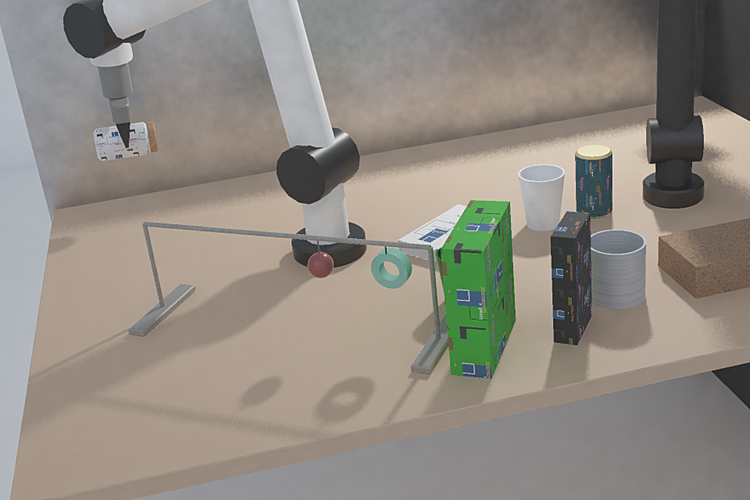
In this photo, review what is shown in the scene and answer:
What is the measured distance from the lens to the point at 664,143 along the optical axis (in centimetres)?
185.7

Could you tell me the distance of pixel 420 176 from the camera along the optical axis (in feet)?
7.106

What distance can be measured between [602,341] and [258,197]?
897mm

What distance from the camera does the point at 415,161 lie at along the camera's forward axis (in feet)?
7.387

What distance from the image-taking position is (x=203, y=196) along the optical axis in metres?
2.192

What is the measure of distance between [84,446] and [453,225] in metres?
0.777

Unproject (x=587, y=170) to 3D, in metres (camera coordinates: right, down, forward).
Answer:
(0.382, -0.142, 1.853)

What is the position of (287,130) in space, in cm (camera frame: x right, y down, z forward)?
(-15.0, -20.4, 176.3)

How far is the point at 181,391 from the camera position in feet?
4.941

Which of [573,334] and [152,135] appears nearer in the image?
[573,334]

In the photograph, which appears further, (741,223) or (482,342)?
(741,223)

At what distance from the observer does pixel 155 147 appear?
79.99 inches

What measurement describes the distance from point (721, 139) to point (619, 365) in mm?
918

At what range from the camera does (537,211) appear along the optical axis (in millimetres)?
1849

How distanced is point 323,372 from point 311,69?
20.74 inches

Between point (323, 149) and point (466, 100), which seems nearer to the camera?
point (323, 149)

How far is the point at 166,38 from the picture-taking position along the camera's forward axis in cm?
211.7
